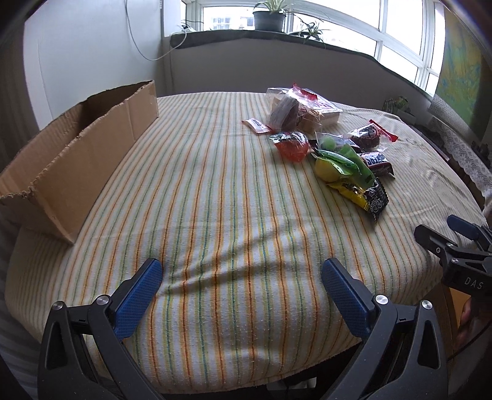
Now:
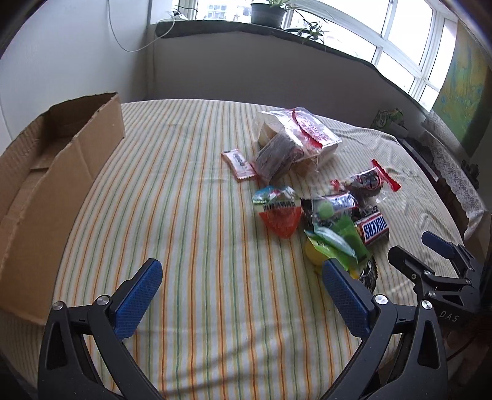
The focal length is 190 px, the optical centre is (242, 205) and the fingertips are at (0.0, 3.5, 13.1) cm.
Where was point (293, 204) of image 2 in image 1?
[301, 139]
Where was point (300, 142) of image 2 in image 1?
[302, 101]
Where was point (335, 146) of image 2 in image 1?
[337, 114]
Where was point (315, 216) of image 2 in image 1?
[320, 146]
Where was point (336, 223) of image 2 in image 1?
[339, 151]
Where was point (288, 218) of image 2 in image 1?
[298, 147]
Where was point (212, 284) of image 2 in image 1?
[239, 190]
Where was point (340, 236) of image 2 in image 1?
[343, 156]
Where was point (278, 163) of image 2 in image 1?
[286, 115]
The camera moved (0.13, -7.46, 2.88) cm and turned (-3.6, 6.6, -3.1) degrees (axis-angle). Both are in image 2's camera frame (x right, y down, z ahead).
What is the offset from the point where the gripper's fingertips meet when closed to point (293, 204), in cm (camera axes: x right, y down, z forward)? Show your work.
In image 1: (301, 139)
Lens distortion: too large to triangulate
Estimated depth ≈ 15.2 cm
Right of the camera = (x - centre x) × depth / focal length = (293 - 242) × 15.2 / 190 = 4.1 cm
Down from the camera = (y - centre y) × depth / focal length = (204 - 205) × 15.2 / 190 = -0.1 cm
Offset = (right, down, depth) - fingertips = (4.1, -0.1, 15.2) - (0.0, 3.5, 13.1) = (4.1, -3.6, 2.1) cm
Between the fingers? no
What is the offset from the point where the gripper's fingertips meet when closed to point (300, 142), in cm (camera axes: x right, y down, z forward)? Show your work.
In image 1: (302, 101)
Lens distortion: too large to triangulate
Estimated depth ≈ 15.2 cm
Right of the camera ≈ 5.0 cm
Down from the camera ≈ -5.4 cm
Offset = (right, down, depth) - fingertips = (5.0, -5.4, 15.2) - (0.0, 3.5, 13.1) = (5.0, -8.9, 2.1) cm
Between the fingers? no
